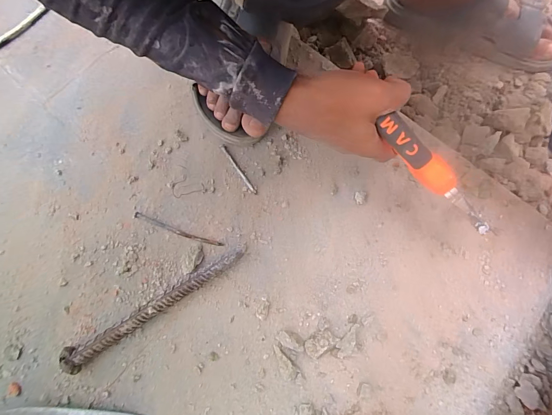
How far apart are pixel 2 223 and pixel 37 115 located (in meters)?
0.14

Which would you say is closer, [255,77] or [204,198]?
[255,77]

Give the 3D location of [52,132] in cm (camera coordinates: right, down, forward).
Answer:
(-27.5, -9.3, 38.9)

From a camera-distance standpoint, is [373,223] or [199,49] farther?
[373,223]

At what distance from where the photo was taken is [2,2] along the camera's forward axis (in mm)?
439

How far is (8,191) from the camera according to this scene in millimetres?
369

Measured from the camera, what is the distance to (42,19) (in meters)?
0.43

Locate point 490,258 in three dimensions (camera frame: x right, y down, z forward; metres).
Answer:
(0.239, 0.056, 0.352)

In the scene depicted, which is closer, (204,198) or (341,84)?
(341,84)

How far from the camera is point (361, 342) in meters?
0.33

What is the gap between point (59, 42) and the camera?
0.42 metres

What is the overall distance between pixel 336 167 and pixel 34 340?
14.63 inches

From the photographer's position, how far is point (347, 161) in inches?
14.99

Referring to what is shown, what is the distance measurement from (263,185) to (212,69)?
0.530ft

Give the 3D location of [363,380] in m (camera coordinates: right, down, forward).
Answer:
(0.088, 0.173, 0.317)

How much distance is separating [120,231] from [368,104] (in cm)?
29.1

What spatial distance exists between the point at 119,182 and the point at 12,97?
7.25 inches

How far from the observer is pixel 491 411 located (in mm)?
311

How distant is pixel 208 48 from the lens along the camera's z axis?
23.0 centimetres

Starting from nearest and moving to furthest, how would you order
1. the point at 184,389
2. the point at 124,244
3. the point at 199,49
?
the point at 199,49, the point at 184,389, the point at 124,244

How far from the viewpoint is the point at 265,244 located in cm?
35.4

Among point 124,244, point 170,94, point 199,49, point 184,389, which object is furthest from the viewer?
point 170,94

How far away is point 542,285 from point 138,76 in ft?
1.77
